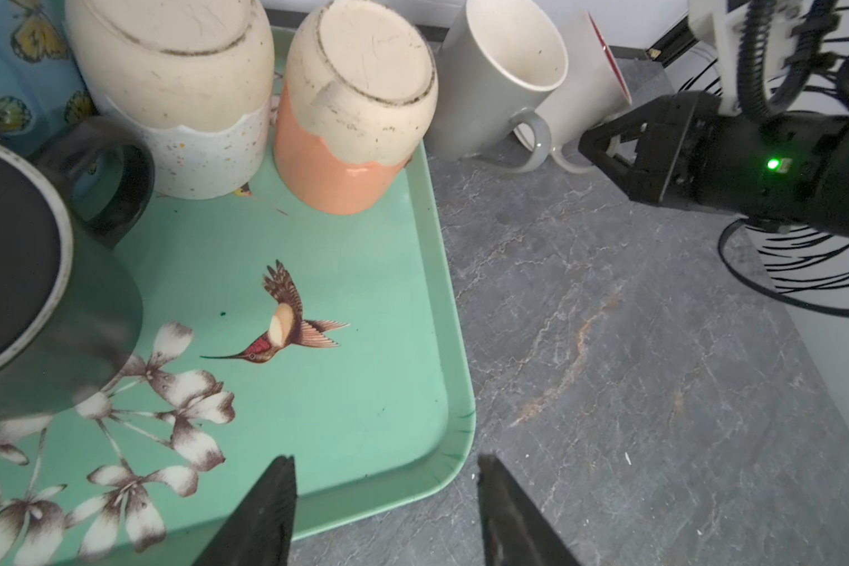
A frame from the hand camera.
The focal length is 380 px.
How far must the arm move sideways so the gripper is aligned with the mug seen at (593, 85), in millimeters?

Approximately 169 millimeters to the right.

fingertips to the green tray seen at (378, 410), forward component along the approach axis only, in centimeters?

10.6 centimeters forward.

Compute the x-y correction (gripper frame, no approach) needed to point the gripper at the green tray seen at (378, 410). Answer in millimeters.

It's 6 millimeters to the left and 98 millimeters down.

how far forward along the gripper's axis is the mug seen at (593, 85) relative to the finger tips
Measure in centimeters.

About 27.1 centimeters along the axis.

